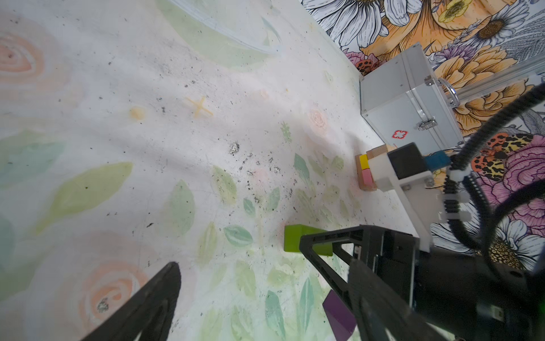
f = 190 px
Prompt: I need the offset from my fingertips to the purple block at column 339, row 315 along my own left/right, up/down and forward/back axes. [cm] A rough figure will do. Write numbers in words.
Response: right ten centimetres, down eighteen centimetres, forward eight centimetres

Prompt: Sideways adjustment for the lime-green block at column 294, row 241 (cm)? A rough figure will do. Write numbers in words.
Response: right four centimetres

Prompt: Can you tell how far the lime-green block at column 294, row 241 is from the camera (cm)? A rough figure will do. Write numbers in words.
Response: twenty-three centimetres

